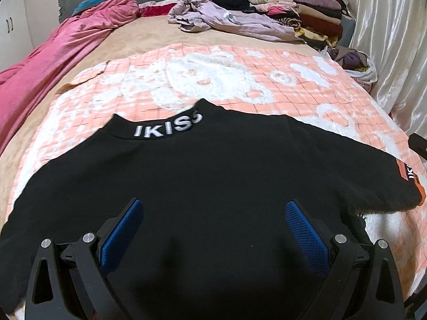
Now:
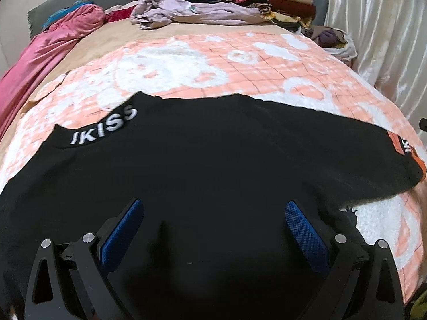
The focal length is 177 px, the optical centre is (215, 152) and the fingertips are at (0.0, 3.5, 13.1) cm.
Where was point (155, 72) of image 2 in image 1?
[208, 80]
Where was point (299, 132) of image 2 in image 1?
[329, 153]
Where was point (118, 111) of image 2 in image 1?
[187, 113]
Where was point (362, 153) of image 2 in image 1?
[373, 174]
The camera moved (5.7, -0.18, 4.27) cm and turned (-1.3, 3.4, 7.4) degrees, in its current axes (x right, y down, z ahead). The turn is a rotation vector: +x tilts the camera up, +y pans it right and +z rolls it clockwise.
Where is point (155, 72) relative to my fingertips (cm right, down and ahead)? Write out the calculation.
Same point in image 1: (208, 80)
Lens distortion: too large to triangulate
Depth by eye ~ 28.5 cm
Right of the camera ~ -10.9 cm
Down from the camera ~ -14.5 cm
From the fingertips = (right, down, depth) - fingertips = (-10.9, -14.5, 28.5) - (0.0, 3.5, 13.1) = (-10.9, -18.0, 15.4) cm
Between the fingers? no
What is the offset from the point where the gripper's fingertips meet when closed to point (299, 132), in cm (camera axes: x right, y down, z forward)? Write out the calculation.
Same point in image 1: (329, 153)
Lens distortion: too large to triangulate
Depth by eye ~ 18.7 cm
Right of the camera ~ 9.8 cm
Down from the camera ~ -2.3 cm
From the fingertips = (right, down, depth) - fingertips = (9.8, -2.3, 18.7) - (0.0, 3.5, 13.1) = (9.8, -5.8, 5.6) cm
Between the fingers? no
